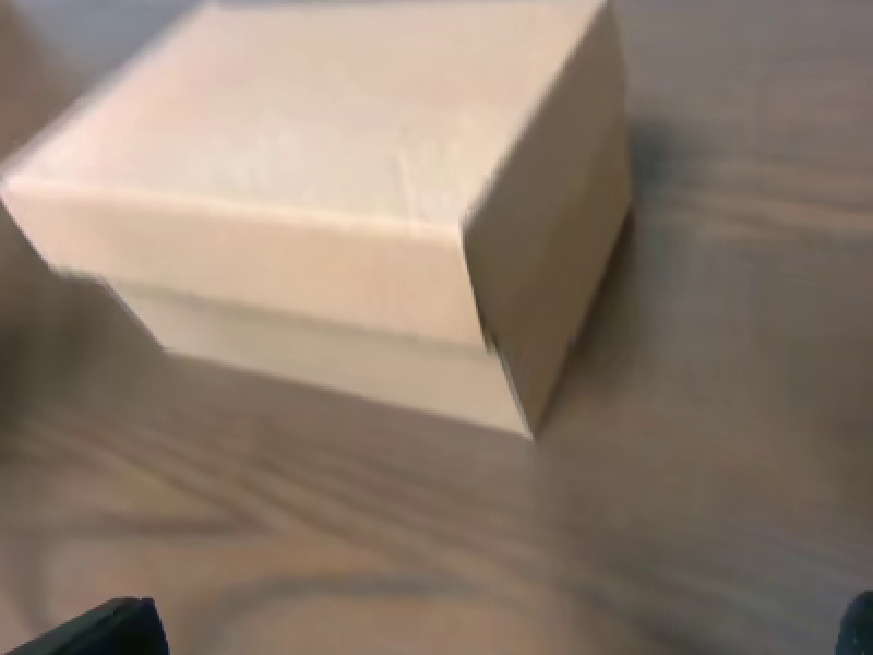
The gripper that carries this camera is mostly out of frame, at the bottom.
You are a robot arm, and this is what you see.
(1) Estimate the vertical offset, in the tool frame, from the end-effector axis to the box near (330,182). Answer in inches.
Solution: up 1.6 in
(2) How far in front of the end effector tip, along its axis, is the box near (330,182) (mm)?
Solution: 143 mm
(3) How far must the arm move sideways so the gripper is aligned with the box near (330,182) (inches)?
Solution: left 1.9 in
